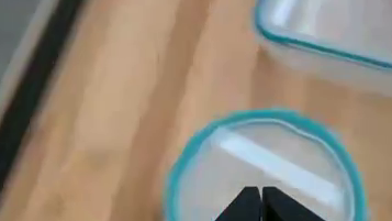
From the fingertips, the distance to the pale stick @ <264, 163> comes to 10 cm.
